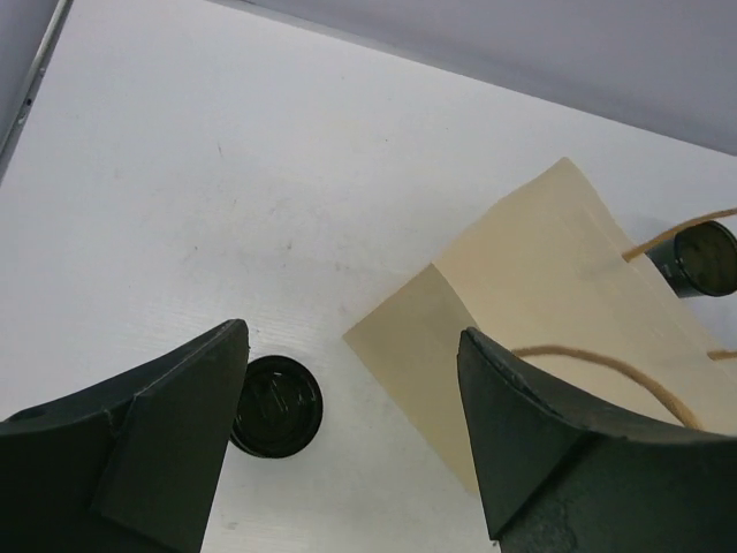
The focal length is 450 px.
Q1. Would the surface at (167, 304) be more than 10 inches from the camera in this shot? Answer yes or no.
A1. Yes.

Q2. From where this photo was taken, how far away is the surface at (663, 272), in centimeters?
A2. 50.9 centimeters from the camera.

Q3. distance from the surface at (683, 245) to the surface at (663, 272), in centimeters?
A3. 4.3 centimeters or so.

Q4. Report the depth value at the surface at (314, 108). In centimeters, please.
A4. Roughly 54.4 centimeters from the viewpoint.

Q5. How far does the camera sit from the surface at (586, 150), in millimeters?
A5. Roughly 621 millimeters.

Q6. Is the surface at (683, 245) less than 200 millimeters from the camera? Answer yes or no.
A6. No.

